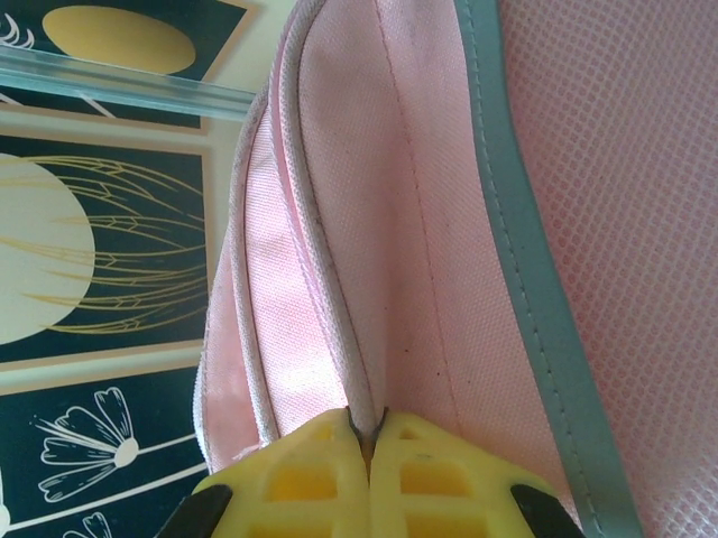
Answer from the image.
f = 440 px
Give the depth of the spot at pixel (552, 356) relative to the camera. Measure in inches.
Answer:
roughly 3.2 in
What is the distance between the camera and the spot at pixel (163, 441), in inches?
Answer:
roughly 26.9 in
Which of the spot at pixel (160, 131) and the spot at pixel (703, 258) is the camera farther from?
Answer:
the spot at pixel (160, 131)
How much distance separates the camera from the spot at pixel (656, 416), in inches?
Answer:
roughly 3.0 in
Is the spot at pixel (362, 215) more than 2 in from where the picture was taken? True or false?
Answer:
true
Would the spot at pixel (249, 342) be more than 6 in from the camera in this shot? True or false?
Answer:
false
